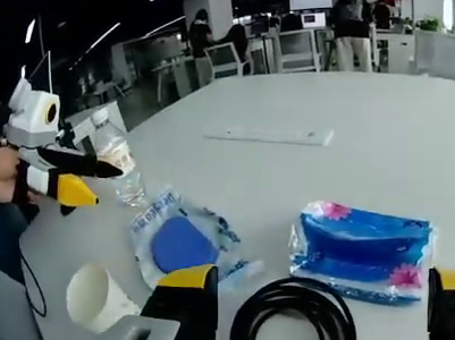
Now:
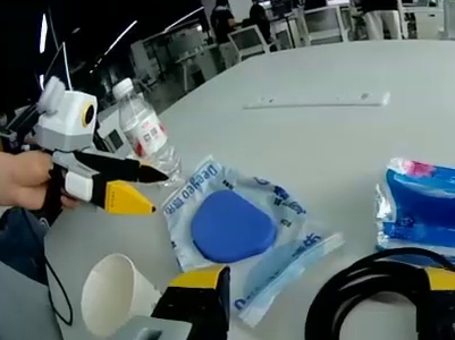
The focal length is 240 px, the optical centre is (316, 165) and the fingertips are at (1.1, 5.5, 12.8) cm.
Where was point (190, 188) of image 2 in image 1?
[152, 212]
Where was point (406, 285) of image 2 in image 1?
[308, 305]
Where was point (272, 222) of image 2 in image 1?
[214, 247]
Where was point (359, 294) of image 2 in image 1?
[272, 307]
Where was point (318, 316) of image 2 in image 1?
[240, 323]
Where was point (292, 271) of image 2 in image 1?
[223, 288]
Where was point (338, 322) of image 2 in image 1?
[255, 329]
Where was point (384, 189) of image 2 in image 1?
[297, 229]
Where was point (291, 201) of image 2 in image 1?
[229, 230]
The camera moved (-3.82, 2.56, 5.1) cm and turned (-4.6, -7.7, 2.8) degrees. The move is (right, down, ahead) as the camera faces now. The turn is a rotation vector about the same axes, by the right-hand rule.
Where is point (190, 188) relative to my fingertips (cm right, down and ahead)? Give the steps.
Match in image 1: (152, 212)
Lens distortion: too large to triangulate
Estimated depth ≈ 27.4 cm
Right of the camera ≈ -16.1 cm
Down from the camera ≈ 2.9 cm
Offset = (right, down, depth) - fingertips = (-16.1, 2.9, 27.4) - (1.1, 5.5, 12.8) = (-17.2, -2.6, 14.6) cm
Between the fingers? no
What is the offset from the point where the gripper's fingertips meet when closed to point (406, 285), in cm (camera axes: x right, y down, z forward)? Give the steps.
Match in image 1: (308, 305)
Lens distortion: too large to triangulate
Estimated depth ≈ 14.3 cm
Right of the camera ≈ 6.2 cm
Down from the camera ≈ 8.3 cm
Offset = (right, down, depth) - fingertips = (6.2, 8.3, 14.3) - (1.1, 5.5, 12.8) = (5.1, 2.8, 1.5) cm
Between the fingers? no
